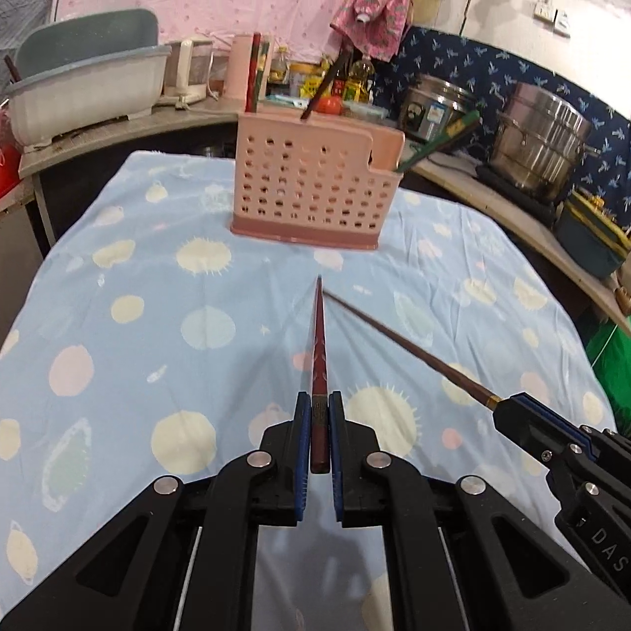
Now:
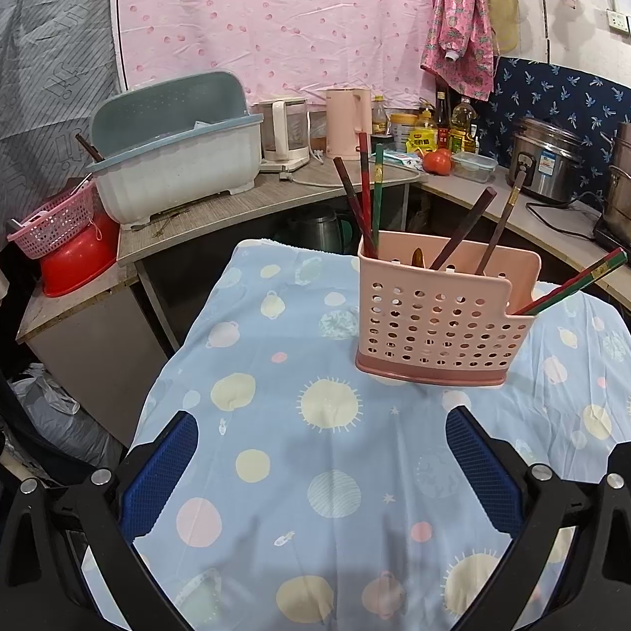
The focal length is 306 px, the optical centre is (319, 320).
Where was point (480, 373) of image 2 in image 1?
[351, 235]
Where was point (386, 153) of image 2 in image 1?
[279, 96]
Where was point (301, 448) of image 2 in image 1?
[175, 290]
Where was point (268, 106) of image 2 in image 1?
[177, 45]
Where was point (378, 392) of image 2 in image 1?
[251, 247]
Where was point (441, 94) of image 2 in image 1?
[345, 53]
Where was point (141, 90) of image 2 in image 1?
[66, 21]
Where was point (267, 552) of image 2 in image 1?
[140, 391]
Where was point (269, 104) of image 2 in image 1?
[179, 43]
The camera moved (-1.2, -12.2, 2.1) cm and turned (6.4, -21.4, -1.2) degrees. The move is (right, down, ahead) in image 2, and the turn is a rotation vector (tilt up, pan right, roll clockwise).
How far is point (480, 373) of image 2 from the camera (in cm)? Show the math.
Same point in image 1: (351, 235)
Lens distortion: too large to triangulate
Depth ≈ 30.8 cm
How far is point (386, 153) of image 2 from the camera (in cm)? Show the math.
Same point in image 1: (279, 96)
Lens distortion: too large to triangulate
Depth ≈ 90.4 cm
